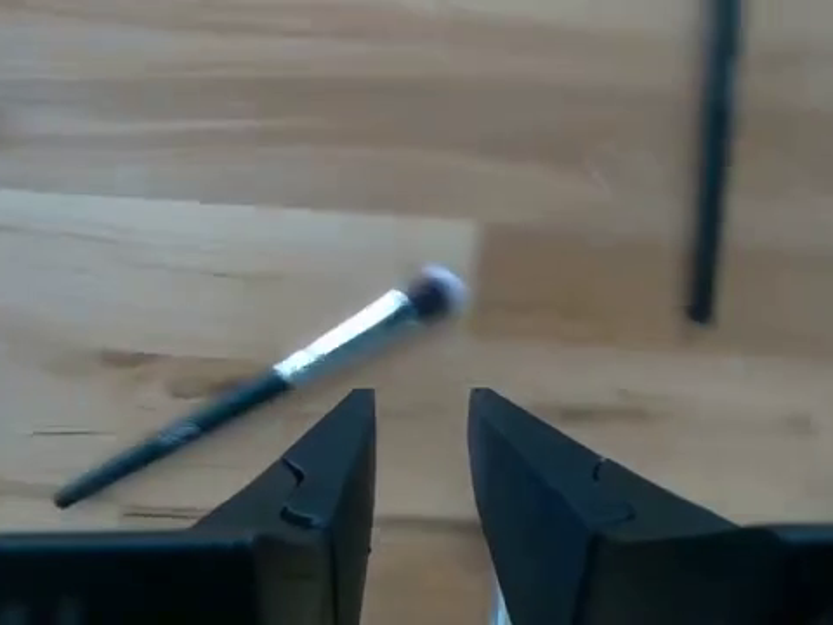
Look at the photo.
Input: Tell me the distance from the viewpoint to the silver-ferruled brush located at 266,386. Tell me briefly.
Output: Approximately 166 millimetres.
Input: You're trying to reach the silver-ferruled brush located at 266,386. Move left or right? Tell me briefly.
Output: The silver-ferruled brush located at 266,386? left.
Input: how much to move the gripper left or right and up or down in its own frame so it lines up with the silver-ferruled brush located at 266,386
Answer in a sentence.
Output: Shift 43 millimetres left and 23 millimetres down.
